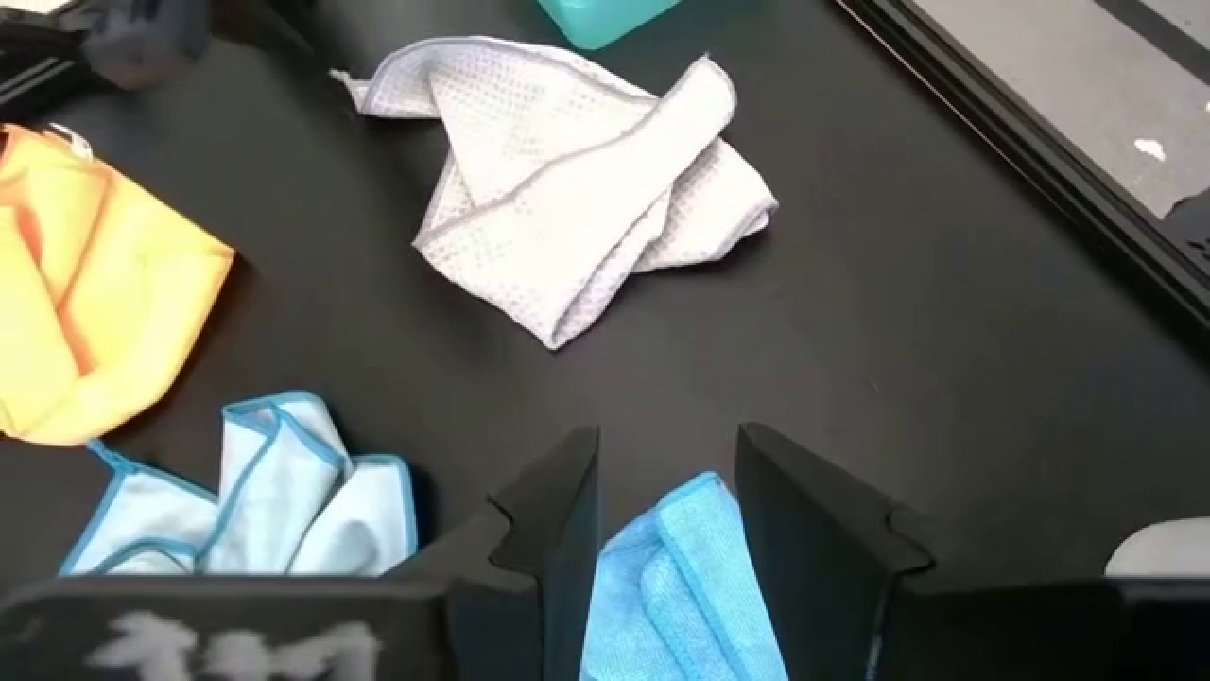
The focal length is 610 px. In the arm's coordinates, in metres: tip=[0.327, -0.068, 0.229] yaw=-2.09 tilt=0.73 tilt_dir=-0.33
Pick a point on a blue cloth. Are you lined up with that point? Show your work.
Blue cloth: at (674, 566)
Where the gripper would land if it went straight down: (697, 526)
Gap right in the image ≈ -0.012 m
Gap up in the image ≈ -0.019 m
Image right, in the arm's axes = (cos(yaw), sin(yaw)) = (cos(-2.09), sin(-2.09)) = (-0.496, -0.868)
Image up, in the arm's axes = (-sin(yaw), cos(yaw)) = (0.868, -0.496)
Move = gap right · image right + gap up · image up = -0.012 · (-0.496, -0.868) + (-0.019) · (0.868, -0.496) = (-0.011, 0.020) m
Goal = tip + move = (0.327, -0.068) + (-0.011, 0.020) = (0.316, -0.048) m
Distance to move = √((-0.011)² + 0.020²) = 0.023 m
Lined up (within 0.02 m)? 0.023 ≥ 0.02, so no
